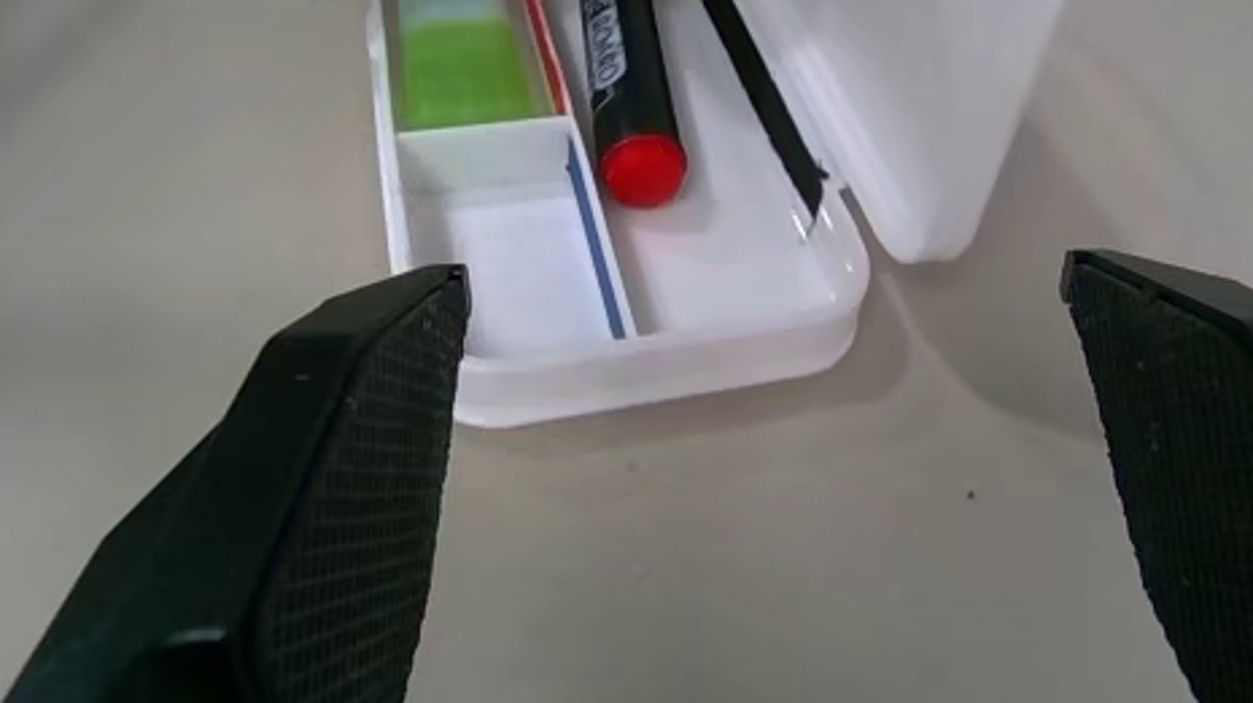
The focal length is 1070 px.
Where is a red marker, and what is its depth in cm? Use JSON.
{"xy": [637, 144], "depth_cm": 21.1}
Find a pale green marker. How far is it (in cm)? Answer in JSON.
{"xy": [464, 71], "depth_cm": 22.4}
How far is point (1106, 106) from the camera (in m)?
0.268
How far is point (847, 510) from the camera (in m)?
0.178
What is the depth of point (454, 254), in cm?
20.9
